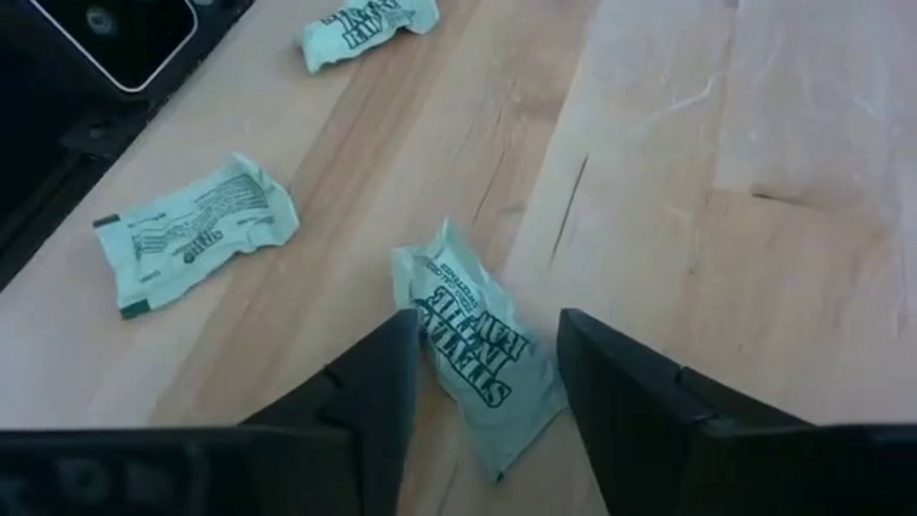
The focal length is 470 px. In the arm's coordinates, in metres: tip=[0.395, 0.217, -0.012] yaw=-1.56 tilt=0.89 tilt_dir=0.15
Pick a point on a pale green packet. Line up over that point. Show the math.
Pale green packet: pixel (497, 374)
Going straight down, the gripper lands at: (500, 334)
Gap right in the picture ≈ -0.001 m
Gap up in the picture ≈ -0.010 m
Picture right, in the arm's axes = (cos(yaw), sin(yaw)) = (cos(-1.56), sin(-1.56)) = (0.011, -1.000)
Picture up, in the arm's axes = (-sin(yaw), cos(yaw)) = (1.000, 0.011)
Move = gap right × picture right + gap up × picture up = -0.001 × (0.011, -1.000) + (-0.010) × (1.000, 0.011) = (-0.010, 0.001) m
New position = tip + move = (0.395, 0.217) + (-0.010, 0.001) = (0.385, 0.218) m
Length of the move = √((-0.010)² + 0.001²) = 0.010 m
Already lined up (within 0.02 m)? 0.010 < 0.02, so yes
